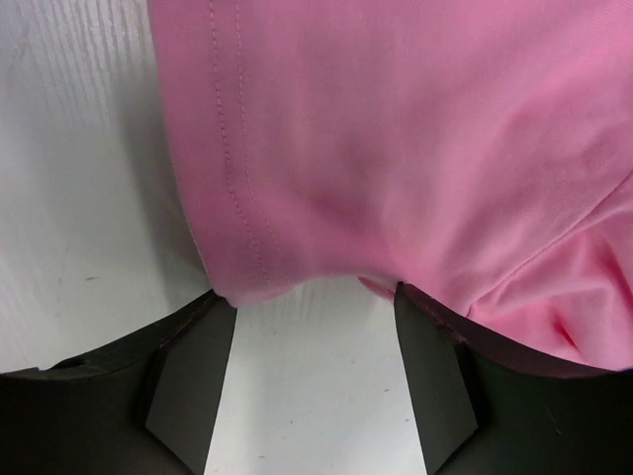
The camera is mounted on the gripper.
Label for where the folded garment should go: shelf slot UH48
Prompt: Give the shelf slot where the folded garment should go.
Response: UH48

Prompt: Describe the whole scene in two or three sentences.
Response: A piece of pink fabric with a stitched hem lies across a white surface, with folds on the right side. Two black gripper fingers reach in from the bottom of the view, close to the edge of the fabric.

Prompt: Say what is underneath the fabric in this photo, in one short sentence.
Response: The fabric is over a white surface with faint streaks and small dark marks.

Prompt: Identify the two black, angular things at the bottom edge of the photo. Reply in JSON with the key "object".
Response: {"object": "gripper fingers"}

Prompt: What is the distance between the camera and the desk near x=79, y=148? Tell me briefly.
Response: The depth at the desk near x=79, y=148 is 0.108 m.

